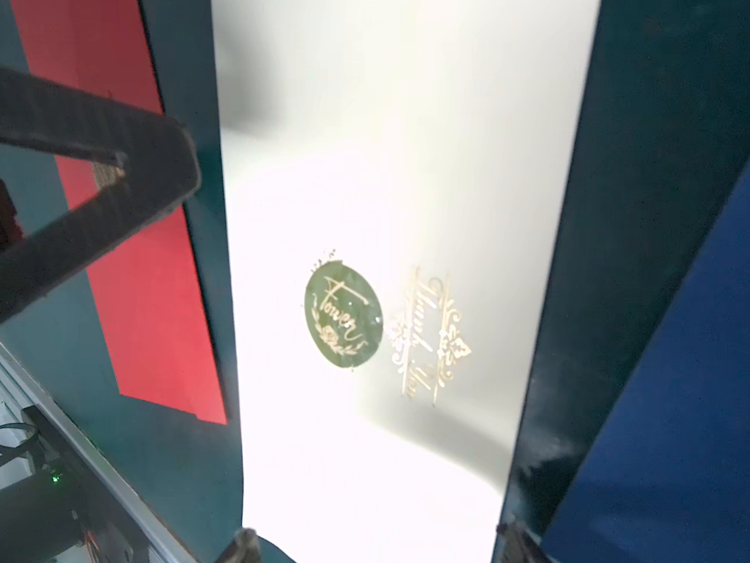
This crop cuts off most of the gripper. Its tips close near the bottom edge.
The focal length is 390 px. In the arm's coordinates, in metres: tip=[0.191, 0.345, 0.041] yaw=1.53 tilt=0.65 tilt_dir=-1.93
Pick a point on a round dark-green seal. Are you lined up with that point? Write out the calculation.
Round dark-green seal: pixel (340, 301)
Where the gripper would land if lowered vertically: (429, 492)
Gap right in the picture ≈ -0.031 m
Gap up in the picture ≈ 0.051 m
Picture right, in the arm's axes = (cos(yaw), sin(yaw)) = (cos(1.53), sin(1.53)) = (0.041, 0.999)
Picture up, in the arm's axes = (-sin(yaw), cos(yaw)) = (-0.999, 0.041)
Move = gap right × picture right + gap up × picture up = -0.031 × (0.041, 0.999) + 0.051 × (-0.999, 0.041) = (-0.052, -0.029) m
Goal = tip + move = (0.191, 0.345) + (-0.052, -0.029) = (0.139, 0.316) m
Length of the move = √((-0.052)² + (-0.029)²) = 0.060 m
Lined up (within 0.02 m)? 0.060 ≥ 0.02, so no
